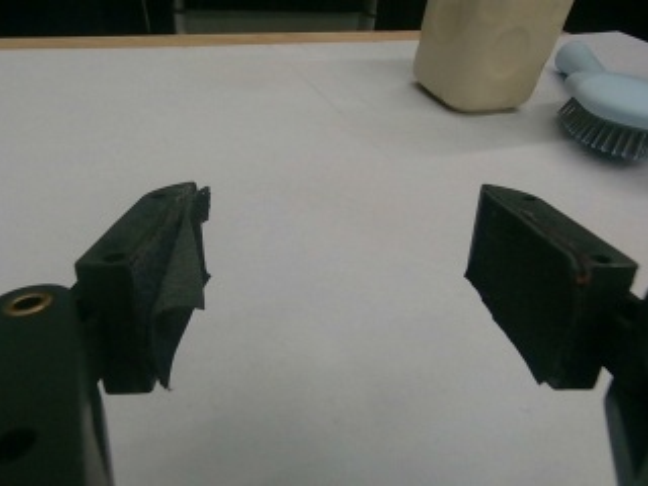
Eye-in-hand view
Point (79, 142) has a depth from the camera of 250 mm.
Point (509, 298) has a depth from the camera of 98 mm.
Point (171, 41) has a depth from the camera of 448 mm.
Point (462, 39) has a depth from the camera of 313 mm.
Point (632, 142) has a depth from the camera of 301 mm.
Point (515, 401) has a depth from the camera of 156 mm.
